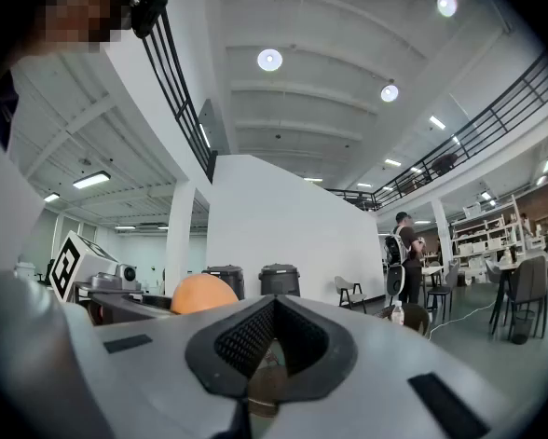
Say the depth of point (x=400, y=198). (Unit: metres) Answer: I'd estimate 3.565 m.
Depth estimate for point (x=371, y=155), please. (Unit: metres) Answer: Its depth is about 4.953 m.
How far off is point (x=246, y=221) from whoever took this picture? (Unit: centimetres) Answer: Point (x=246, y=221) sits about 267.5 cm away.
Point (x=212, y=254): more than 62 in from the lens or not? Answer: yes
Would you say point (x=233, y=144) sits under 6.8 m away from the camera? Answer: yes
